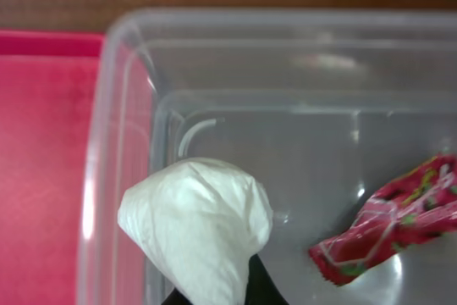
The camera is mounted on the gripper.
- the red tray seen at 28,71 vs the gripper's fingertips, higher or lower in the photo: higher
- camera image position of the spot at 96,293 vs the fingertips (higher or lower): lower
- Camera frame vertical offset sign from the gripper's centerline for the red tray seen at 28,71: up
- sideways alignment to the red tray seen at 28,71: left: 155 millimetres
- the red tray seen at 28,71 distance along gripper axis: 146 millimetres
